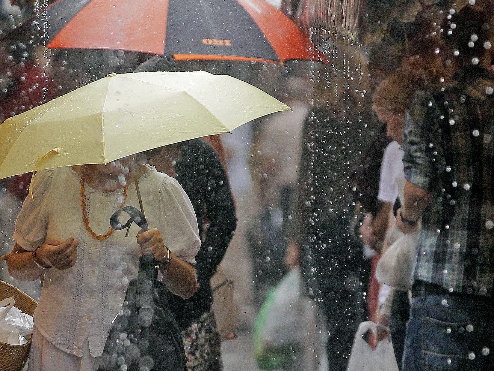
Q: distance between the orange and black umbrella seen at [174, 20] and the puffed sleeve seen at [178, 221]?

2.3 ft

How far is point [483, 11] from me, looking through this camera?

9.7 ft

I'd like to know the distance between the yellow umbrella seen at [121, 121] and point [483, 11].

3.8 ft

